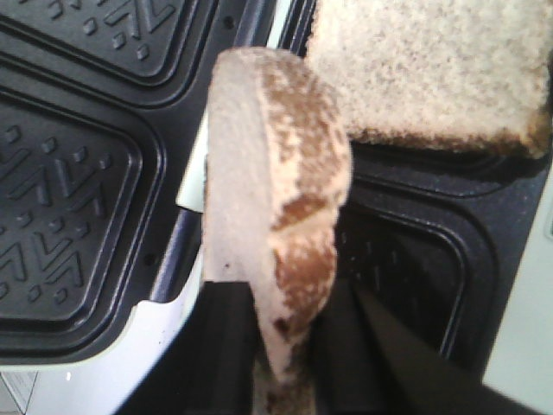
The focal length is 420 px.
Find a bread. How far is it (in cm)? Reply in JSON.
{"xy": [279, 156], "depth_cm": 8.7}
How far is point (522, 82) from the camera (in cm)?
13.3
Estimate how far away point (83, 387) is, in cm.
36.1
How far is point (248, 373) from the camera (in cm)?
8.6
